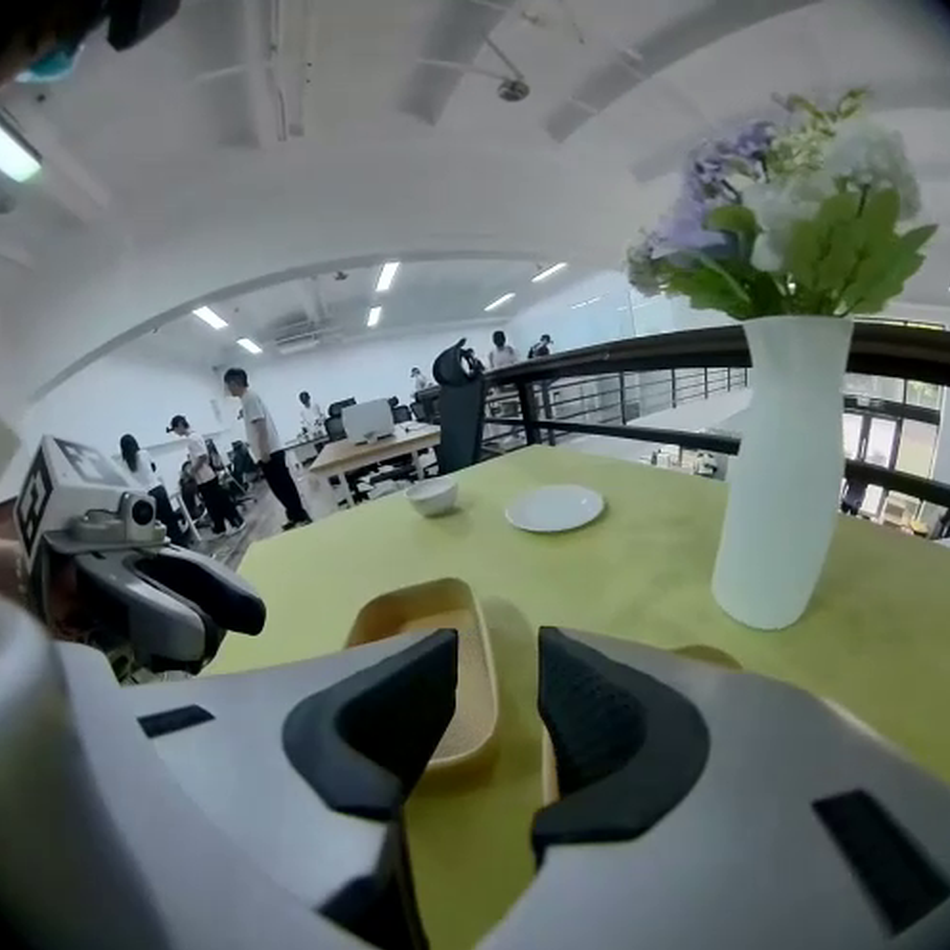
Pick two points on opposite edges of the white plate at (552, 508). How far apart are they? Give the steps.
Real size ≈ 15.2 cm
Edge pixels: (506, 509), (604, 509)
Apparent size = 604 - 506 = 98 px
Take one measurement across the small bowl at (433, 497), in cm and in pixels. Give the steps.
Real size ≈ 8.3 cm
Edge pixels: (410, 502), (457, 492)
Apparent size = √((457 - 410)² + (502 - 492)²) = 48 px
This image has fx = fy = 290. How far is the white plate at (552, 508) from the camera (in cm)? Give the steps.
Depth = focal length × real size / apparent size = 290 × 15.2 / 98 = 45.0 cm
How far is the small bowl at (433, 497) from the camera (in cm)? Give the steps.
Depth = focal length × real size / apparent size = 290 × 8.3 / 48 = 50.1 cm
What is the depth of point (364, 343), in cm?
452.9
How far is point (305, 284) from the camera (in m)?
3.11
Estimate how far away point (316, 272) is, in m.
1.71
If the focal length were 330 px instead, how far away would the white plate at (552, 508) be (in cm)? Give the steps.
Depth = focal length × real size / apparent size = 330 × 15.2 / 98 = 51.2 cm
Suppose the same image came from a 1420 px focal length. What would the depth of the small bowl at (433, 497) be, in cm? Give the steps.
Depth = focal length × real size / apparent size = 1420 × 8.3 / 48 = 245.5 cm
